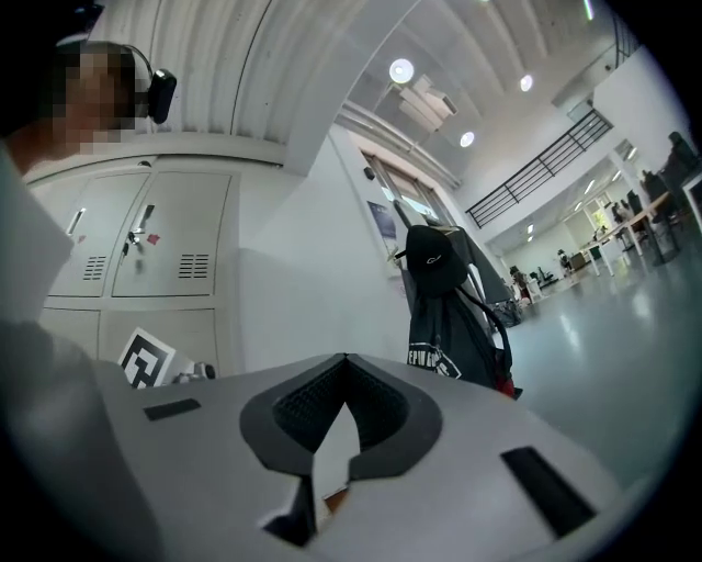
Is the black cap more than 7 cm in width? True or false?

True.

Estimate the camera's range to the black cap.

About 49.1 cm.

